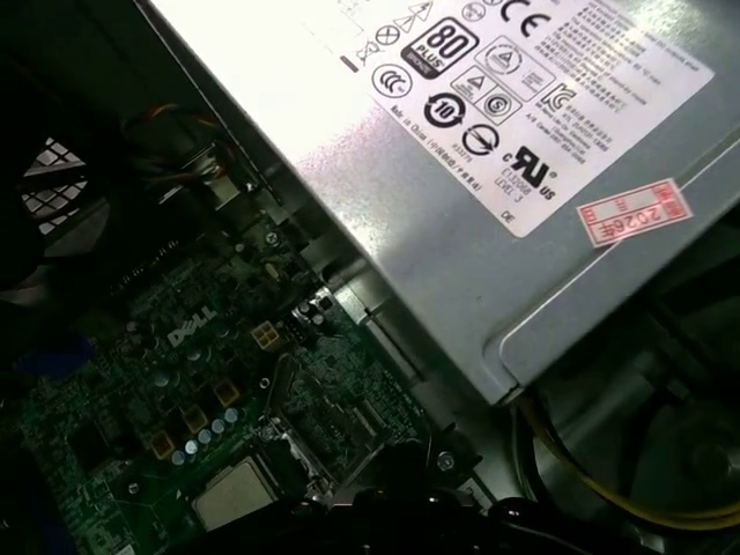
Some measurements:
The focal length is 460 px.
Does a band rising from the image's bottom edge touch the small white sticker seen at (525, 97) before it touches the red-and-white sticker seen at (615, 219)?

no

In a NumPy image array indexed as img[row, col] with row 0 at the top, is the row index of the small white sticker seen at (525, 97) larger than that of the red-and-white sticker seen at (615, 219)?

no

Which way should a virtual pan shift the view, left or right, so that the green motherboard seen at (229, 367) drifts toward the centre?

left

